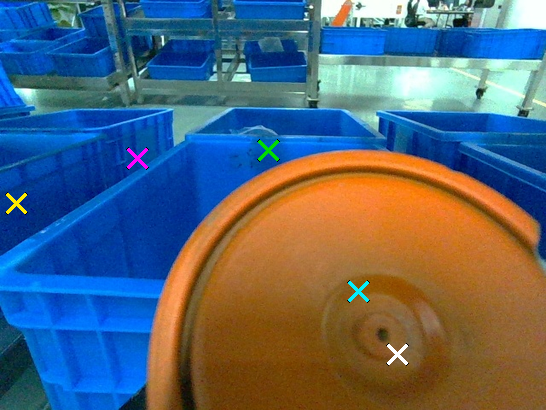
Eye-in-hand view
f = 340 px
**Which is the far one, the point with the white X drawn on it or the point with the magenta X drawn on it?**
the point with the magenta X drawn on it

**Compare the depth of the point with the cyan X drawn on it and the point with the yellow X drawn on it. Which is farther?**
the point with the yellow X drawn on it

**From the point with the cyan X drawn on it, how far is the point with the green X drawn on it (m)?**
0.486 m

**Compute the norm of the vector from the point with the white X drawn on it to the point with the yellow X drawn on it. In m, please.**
0.470 m

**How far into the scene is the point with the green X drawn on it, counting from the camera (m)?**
0.574 m

